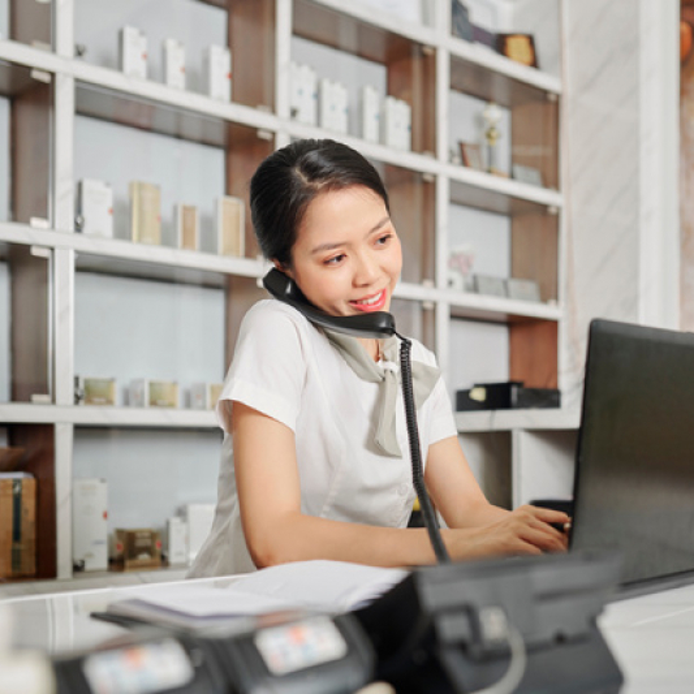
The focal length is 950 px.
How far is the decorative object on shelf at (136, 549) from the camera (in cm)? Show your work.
Endpoints: (109, 549), (161, 549)
Real size ≈ 15.8 cm
Size in pixels = 161 − 109 = 52 px
Depth = focal length × real size ÷ size in pixels = 950 × 15.8 ÷ 52 = 288.7 cm
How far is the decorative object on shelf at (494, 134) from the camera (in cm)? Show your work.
Endpoints: (493, 102), (495, 174)
Real size ≈ 32.1 cm
Size in pixels = √((495 − 493)² + (174 − 102)²) = 72 px
Depth = focal length × real size ÷ size in pixels = 950 × 32.1 ÷ 72 = 423.5 cm
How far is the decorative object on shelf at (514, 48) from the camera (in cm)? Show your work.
Endpoints: (496, 48), (535, 48)
Real size ≈ 17.8 cm
Size in pixels = 535 − 496 = 39 px
Depth = focal length × real size ÷ size in pixels = 950 × 17.8 ÷ 39 = 433.6 cm
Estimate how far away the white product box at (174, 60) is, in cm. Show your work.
Endpoints: (174, 39), (174, 87)
Real size ≈ 15.4 cm
Size in pixels = 87 − 39 = 48 px
Depth = focal length × real size ÷ size in pixels = 950 × 15.4 ÷ 48 = 304.8 cm
